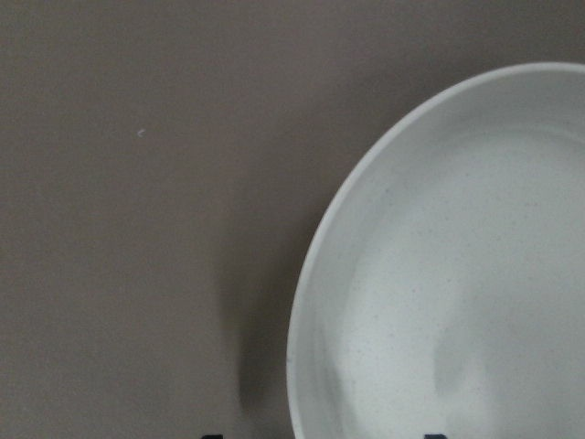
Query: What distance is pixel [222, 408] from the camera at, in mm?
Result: 163
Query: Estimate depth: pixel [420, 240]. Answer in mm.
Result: 168
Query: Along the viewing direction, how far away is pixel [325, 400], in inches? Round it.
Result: 6
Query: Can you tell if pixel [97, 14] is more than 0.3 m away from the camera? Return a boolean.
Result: False
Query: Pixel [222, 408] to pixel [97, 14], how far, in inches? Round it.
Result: 6
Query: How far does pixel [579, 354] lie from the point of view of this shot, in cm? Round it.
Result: 18
